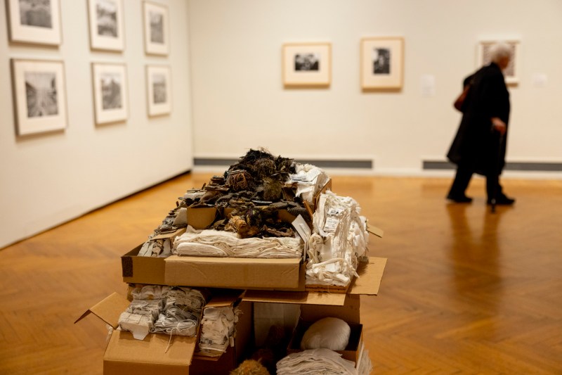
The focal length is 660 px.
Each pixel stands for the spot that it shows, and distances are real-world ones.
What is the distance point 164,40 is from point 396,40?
12.4 ft

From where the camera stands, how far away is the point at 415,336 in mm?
4070

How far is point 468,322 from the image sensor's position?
14.1ft

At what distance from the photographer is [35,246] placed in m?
6.46

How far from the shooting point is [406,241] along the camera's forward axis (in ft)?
21.5

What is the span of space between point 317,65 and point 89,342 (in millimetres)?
7974

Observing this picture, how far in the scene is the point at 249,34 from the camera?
37.2 feet

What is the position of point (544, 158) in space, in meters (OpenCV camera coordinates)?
(4.29, -0.47, 10.68)

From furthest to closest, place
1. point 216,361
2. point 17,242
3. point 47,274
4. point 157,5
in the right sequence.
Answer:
point 157,5
point 17,242
point 47,274
point 216,361

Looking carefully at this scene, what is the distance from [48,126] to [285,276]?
5215 mm

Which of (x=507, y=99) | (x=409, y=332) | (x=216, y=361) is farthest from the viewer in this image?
(x=507, y=99)

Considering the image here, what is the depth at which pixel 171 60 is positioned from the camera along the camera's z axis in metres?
10.8

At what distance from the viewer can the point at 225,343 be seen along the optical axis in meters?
2.89

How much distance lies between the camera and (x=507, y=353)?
150 inches

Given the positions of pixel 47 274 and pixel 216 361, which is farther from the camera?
pixel 47 274

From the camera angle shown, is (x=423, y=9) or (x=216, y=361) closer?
(x=216, y=361)

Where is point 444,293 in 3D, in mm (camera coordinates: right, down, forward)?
(1225, 790, 4922)

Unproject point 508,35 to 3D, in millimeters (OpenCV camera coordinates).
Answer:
(3653, -2439, 10547)

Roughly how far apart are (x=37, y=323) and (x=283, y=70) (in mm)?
7721

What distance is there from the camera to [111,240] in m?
6.62

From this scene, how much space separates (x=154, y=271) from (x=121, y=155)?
6.33m

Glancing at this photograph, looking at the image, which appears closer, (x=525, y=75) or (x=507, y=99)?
(x=507, y=99)

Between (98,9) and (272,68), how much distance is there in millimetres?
3799
